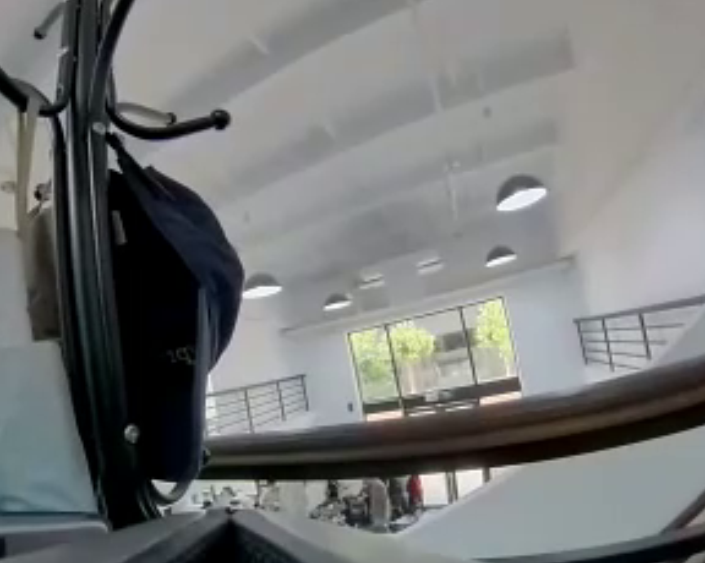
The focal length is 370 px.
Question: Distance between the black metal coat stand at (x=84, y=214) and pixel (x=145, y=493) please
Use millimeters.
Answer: ~214 millimeters

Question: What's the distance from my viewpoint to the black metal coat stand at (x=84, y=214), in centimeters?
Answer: ~23.0 centimeters

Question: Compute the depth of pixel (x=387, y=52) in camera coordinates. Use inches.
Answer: ~132.1 inches

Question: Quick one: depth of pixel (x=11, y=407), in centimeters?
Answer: ~12.8 centimeters

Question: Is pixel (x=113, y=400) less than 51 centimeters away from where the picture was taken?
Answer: yep

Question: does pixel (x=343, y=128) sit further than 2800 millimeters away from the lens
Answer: yep

